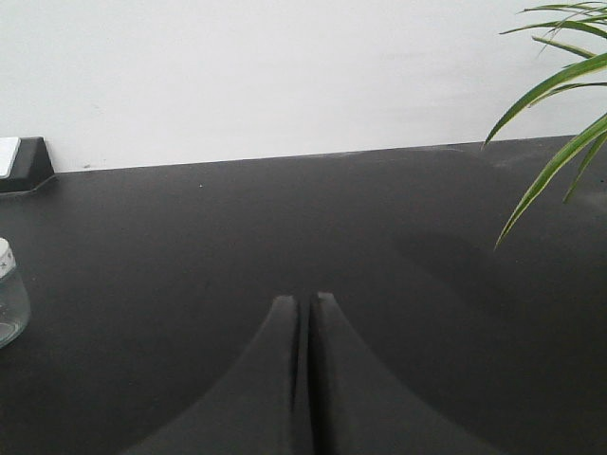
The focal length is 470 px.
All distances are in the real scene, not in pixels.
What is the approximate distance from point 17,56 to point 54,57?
0.193 feet

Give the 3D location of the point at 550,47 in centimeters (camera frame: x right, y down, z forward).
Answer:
(42.9, -28.8, 81.3)

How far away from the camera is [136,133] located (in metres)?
0.830

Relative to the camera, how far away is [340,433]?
66mm

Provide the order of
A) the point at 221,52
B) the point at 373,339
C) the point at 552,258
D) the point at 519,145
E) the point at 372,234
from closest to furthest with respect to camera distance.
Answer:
the point at 373,339 → the point at 552,258 → the point at 372,234 → the point at 221,52 → the point at 519,145

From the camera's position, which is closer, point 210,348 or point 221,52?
point 210,348

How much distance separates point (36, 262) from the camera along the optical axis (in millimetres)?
544

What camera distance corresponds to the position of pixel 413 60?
2.667 feet

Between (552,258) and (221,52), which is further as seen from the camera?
(221,52)

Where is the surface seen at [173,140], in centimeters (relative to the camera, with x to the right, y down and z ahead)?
(-23.5, -13.0, 84.0)

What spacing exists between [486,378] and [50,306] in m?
0.398

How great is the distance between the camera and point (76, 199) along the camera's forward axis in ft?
2.351

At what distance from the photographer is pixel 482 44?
0.811 m

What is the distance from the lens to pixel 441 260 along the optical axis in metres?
0.493

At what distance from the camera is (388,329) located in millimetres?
395

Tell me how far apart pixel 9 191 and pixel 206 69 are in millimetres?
378

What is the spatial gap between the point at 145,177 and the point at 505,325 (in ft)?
2.006

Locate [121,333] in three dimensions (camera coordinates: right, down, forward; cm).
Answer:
(-16.0, 10.6, 41.3)

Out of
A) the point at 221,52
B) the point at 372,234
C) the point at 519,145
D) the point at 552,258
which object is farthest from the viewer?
the point at 519,145

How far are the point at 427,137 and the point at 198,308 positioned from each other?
0.590 meters

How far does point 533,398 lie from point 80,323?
0.379m

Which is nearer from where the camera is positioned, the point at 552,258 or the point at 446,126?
the point at 552,258

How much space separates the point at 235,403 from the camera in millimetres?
71
